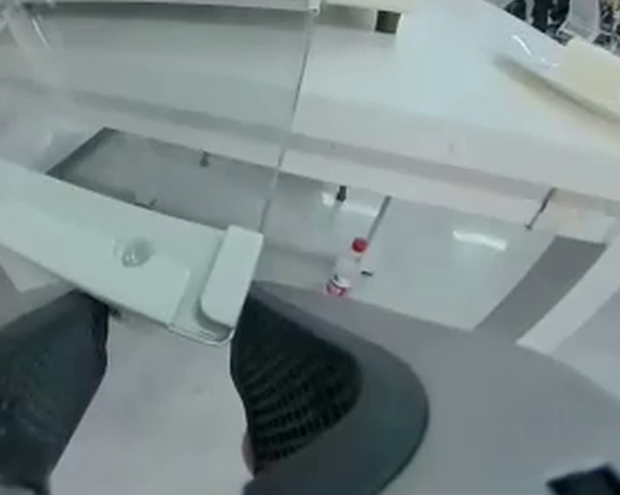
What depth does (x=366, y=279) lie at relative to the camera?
41.22 inches

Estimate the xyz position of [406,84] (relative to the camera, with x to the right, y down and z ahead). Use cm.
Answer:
(6.0, -8.7, 18.3)

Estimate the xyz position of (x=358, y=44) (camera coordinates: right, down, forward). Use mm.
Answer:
(43, -135, 214)

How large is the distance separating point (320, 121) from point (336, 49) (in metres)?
0.08

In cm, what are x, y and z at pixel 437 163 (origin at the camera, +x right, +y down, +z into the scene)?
(6.7, -3.9, 17.8)

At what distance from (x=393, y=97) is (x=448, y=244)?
1.09 m

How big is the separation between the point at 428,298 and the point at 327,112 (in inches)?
37.96

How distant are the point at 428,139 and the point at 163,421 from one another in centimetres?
76.7

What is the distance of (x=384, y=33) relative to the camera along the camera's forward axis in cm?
23.5

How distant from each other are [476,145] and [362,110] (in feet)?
0.20

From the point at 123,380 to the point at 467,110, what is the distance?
825 mm

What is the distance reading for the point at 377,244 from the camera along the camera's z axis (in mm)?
1126

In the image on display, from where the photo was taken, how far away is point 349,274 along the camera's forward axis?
99.6 cm

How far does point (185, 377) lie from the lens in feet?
2.51

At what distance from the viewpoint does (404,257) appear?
44.00 inches

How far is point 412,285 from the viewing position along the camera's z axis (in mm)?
1064

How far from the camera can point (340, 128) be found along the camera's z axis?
0.555 ft

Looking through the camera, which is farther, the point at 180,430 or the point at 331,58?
the point at 180,430

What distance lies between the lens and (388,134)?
170 mm
